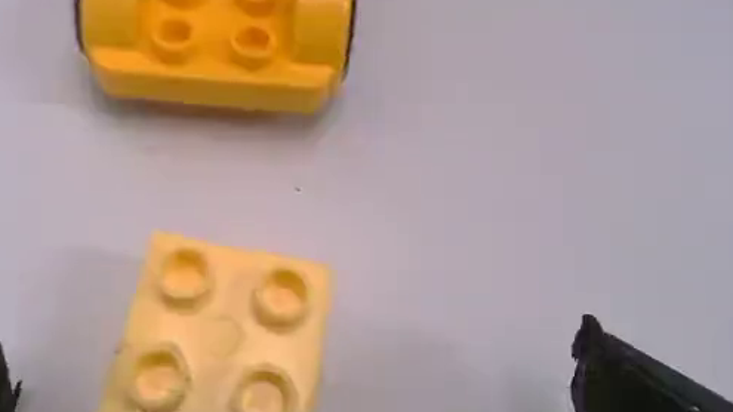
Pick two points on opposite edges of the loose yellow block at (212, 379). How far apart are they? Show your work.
True span ≈ 3.1 cm
Endpoints: (111, 368), (316, 392)
Span in the image = √((316 - 111)² + (392 - 368)²) = 206 px
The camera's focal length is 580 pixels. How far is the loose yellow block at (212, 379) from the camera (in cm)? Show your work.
Depth = focal length × true span / span in the image = 580 × 3.1 / 206 = 8.7 cm
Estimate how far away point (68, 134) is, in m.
0.134
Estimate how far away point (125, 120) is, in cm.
13.8
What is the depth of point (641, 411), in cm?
7.7
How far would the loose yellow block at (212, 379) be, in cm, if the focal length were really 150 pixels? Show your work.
Depth = focal length × true span / span in the image = 150 × 3.1 / 206 = 2.3 cm
